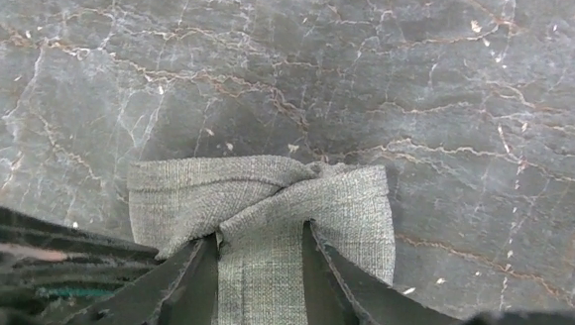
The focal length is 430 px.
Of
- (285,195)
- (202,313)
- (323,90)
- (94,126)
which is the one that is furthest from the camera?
(94,126)

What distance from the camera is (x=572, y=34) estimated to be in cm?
15.3

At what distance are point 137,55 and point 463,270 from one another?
0.520ft

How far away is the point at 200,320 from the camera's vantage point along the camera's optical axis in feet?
0.352

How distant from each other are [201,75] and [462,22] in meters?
0.102

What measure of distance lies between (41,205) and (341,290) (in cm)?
16.4

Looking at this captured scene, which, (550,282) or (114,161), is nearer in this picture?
(550,282)

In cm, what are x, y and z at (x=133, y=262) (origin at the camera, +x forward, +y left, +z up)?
(11.7, 4.3, -2.8)

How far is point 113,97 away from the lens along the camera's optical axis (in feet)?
0.622

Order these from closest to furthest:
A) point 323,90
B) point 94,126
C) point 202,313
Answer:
point 202,313 < point 323,90 < point 94,126

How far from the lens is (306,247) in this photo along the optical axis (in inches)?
5.35

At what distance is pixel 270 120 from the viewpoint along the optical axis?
17.3 centimetres

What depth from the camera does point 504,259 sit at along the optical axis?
0.491 feet

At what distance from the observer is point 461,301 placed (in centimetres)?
15.1

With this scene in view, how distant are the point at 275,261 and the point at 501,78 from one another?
103 mm

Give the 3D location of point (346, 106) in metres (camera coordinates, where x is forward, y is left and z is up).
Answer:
(0.167, -0.022, 0.021)

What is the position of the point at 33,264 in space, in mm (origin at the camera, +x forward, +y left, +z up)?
(89, 56, -22)

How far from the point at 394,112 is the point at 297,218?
5.4 centimetres

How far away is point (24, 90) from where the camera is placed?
0.201m

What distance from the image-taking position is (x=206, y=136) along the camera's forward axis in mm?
178

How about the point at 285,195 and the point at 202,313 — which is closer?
the point at 202,313

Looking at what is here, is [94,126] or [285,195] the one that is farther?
[94,126]
